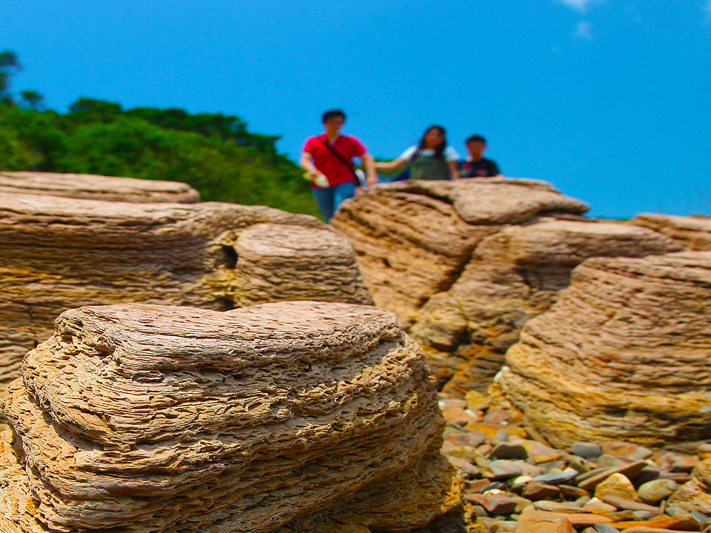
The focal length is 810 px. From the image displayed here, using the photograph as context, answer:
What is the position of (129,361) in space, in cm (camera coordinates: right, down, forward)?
(-86, 36, 301)

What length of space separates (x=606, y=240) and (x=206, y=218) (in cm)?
422

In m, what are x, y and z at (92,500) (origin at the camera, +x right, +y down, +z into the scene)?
(-0.94, 0.84, 2.81)

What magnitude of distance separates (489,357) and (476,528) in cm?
363

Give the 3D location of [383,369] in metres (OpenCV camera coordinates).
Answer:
(0.12, 0.49, 3.95)

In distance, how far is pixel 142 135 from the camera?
2407 cm

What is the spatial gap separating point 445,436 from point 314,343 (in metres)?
3.14

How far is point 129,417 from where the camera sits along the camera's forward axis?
2881 mm

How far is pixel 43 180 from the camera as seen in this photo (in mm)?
6299

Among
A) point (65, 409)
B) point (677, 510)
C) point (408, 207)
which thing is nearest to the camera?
point (65, 409)

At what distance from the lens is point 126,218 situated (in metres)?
5.16

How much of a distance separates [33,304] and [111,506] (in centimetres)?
257

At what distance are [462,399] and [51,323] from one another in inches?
161

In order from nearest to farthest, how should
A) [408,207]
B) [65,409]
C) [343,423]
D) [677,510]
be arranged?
1. [65,409]
2. [343,423]
3. [677,510]
4. [408,207]

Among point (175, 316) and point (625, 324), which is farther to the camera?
point (625, 324)

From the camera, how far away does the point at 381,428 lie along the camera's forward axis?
3.86 meters

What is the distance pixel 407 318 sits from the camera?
8.77 metres

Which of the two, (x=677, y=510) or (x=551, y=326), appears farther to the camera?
(x=551, y=326)

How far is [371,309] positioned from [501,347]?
393cm

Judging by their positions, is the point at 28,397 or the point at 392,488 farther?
the point at 392,488

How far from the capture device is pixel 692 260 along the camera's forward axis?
7317mm

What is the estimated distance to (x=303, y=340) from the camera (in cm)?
350

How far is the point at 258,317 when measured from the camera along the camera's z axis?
377cm
